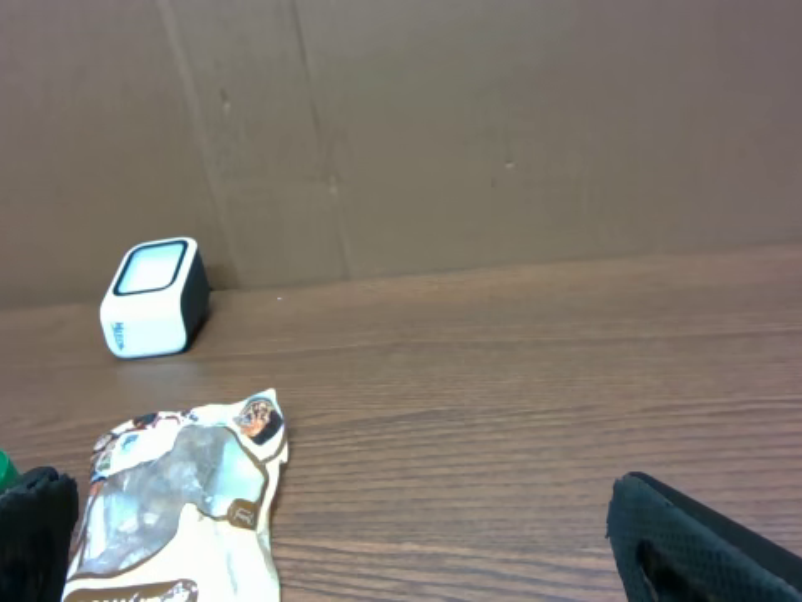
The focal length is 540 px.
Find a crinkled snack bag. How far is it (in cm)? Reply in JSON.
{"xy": [184, 482], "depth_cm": 34.2}
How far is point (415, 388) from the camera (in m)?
0.43
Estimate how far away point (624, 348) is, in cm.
43.3
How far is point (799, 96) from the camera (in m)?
0.49
